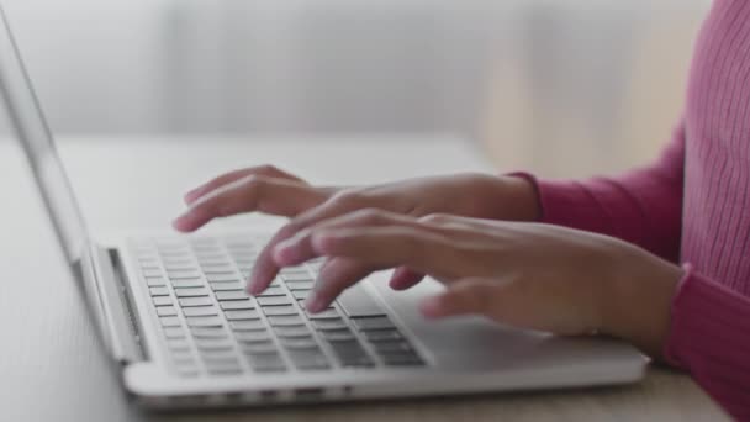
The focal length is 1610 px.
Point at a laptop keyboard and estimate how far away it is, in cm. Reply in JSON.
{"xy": [262, 320], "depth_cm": 68.3}
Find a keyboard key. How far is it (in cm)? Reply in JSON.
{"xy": [373, 323], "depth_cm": 68.0}
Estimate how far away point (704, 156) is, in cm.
83.9
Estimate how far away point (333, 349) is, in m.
0.646
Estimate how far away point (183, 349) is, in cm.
64.5
